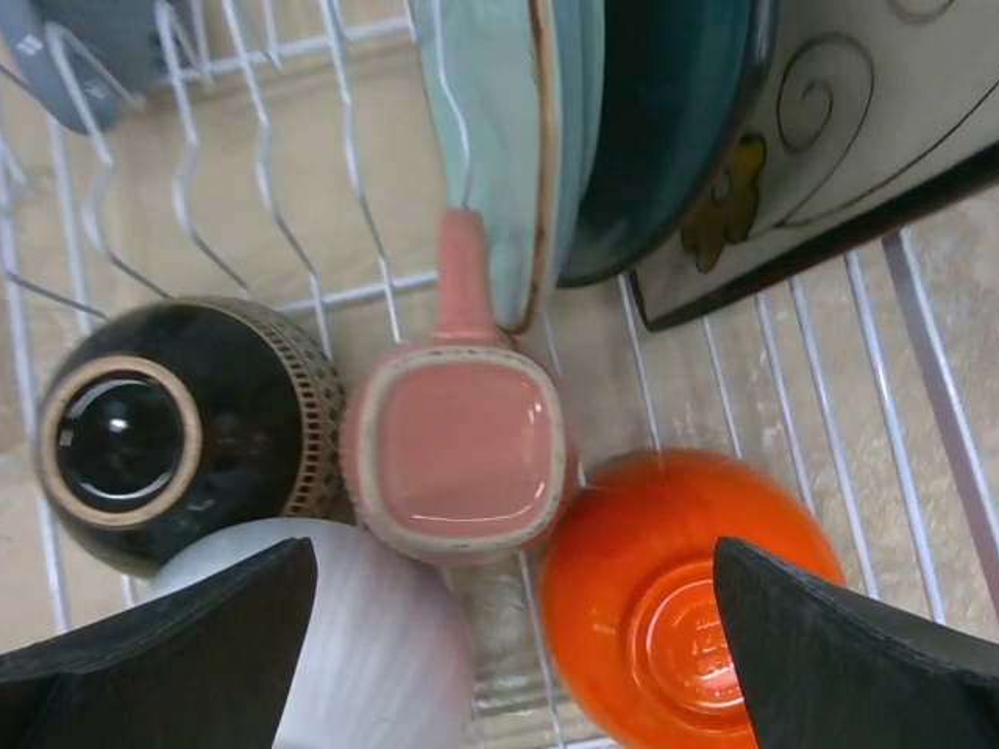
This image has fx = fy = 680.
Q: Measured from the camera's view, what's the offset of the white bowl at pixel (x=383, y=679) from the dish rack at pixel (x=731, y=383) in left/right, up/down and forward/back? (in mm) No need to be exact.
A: Left 128 mm, down 86 mm, back 90 mm
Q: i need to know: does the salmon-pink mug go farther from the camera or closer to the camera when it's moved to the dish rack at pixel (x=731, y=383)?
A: Farther
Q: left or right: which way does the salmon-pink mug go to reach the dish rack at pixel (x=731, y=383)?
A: Right
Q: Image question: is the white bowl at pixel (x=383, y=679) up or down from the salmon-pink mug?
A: Down
